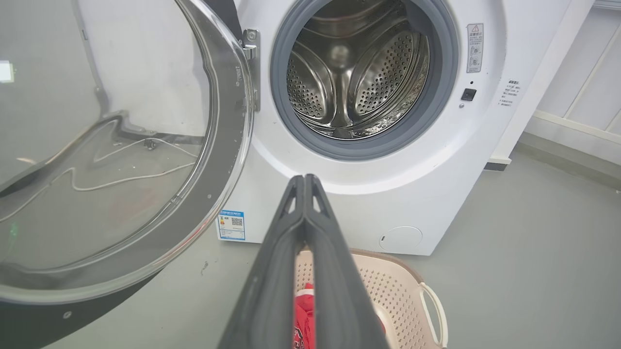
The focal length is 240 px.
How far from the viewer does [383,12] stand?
68.0 cm

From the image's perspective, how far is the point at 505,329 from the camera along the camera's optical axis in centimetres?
54.9

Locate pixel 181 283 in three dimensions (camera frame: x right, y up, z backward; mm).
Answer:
(-314, -285, -580)

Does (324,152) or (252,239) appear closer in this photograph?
(324,152)

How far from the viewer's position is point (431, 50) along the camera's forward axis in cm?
42.5

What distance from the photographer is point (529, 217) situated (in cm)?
90.7

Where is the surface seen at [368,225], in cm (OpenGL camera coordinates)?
(15.4, -15.0, -61.8)

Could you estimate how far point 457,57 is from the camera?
412mm

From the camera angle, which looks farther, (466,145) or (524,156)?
(524,156)

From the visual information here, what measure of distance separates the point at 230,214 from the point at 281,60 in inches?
15.12

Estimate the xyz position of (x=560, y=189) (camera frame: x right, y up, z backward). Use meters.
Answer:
(1.207, -0.105, -1.087)

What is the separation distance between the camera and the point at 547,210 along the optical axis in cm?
94.6

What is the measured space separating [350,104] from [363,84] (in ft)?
0.258

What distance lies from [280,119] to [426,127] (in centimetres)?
30.1

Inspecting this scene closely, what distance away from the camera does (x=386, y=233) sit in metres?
0.633

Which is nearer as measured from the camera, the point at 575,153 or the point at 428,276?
the point at 428,276

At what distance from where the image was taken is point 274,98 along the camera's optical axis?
46.0 cm

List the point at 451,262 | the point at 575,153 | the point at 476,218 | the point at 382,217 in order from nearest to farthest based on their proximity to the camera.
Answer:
the point at 382,217
the point at 451,262
the point at 476,218
the point at 575,153

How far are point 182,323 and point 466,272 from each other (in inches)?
29.73

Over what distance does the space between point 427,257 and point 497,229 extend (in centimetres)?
34.6

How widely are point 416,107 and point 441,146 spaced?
0.326 feet

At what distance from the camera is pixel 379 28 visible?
0.714 m

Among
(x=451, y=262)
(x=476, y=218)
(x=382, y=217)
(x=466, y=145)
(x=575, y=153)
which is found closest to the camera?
(x=466, y=145)
